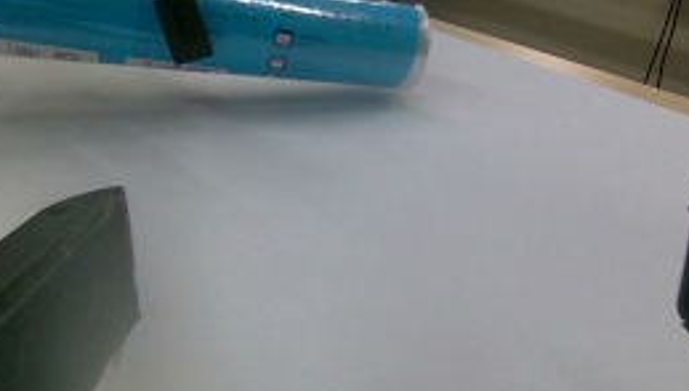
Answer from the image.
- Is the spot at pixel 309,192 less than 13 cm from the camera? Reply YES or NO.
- NO
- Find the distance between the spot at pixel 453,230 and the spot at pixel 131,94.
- 248 mm
